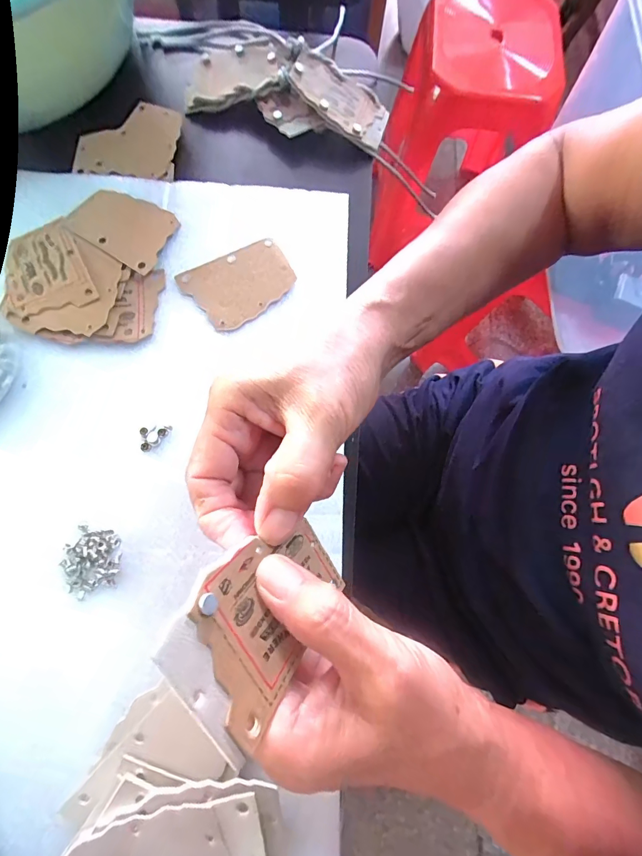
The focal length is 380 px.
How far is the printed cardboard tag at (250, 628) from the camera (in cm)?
15.4
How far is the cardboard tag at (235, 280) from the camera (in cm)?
27.6
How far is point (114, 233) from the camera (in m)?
0.282
